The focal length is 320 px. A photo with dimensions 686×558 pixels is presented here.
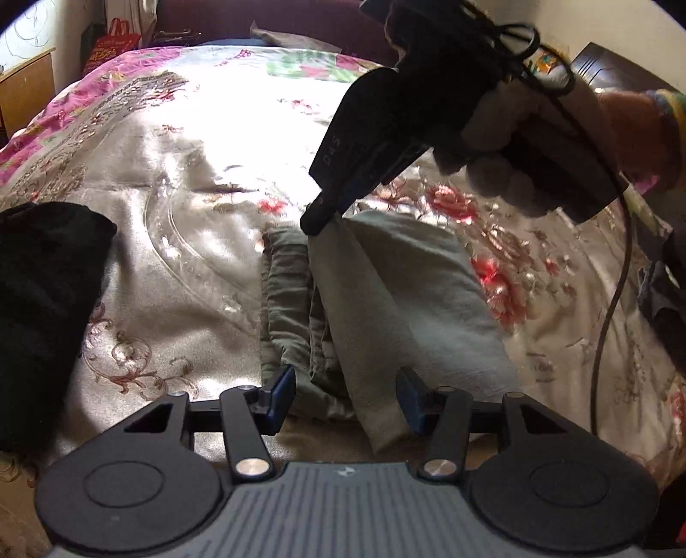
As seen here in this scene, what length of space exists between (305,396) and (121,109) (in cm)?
66.2

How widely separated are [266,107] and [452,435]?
605 mm

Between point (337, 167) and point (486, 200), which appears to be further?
point (486, 200)

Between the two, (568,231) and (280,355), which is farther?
(568,231)

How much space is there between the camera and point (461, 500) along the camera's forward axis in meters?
0.05

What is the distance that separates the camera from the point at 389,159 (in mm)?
197

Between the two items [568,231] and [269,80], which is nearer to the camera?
[568,231]

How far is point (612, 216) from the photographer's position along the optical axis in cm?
58.3

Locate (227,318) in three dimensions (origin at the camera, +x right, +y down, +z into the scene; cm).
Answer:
(-9.6, 1.7, 24.9)

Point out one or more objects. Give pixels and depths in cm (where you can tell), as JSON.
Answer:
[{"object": "floral bedspread", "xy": [193, 180], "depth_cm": 32.9}, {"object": "black garment", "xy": [47, 309]}, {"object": "red bag", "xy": [112, 47]}]

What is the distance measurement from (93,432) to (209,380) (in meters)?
0.11

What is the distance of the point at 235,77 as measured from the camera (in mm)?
599

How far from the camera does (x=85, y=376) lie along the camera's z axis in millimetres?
186

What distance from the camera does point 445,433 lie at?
0.07 m

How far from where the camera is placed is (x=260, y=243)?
29.7 centimetres

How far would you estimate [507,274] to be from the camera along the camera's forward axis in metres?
0.37

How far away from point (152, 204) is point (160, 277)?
108mm

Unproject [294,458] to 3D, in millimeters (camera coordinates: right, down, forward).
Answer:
(-34, 109, 196)
